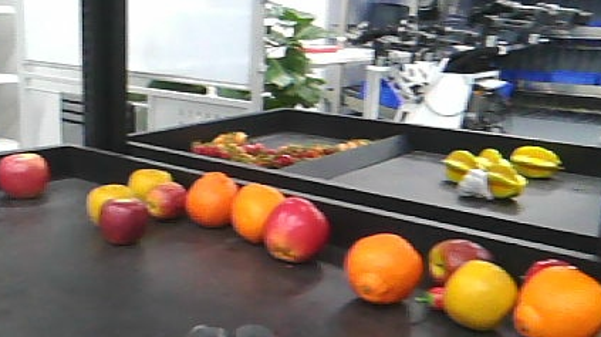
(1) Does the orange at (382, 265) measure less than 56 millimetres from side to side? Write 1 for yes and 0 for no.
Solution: 0
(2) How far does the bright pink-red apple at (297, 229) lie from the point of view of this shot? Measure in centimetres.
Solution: approx. 101.4 centimetres
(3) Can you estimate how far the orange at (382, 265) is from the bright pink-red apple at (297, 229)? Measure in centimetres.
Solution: approx. 17.3 centimetres
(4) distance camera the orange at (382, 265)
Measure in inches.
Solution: approx. 34.3 inches
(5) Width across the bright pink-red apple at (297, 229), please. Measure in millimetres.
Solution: approx. 94 millimetres
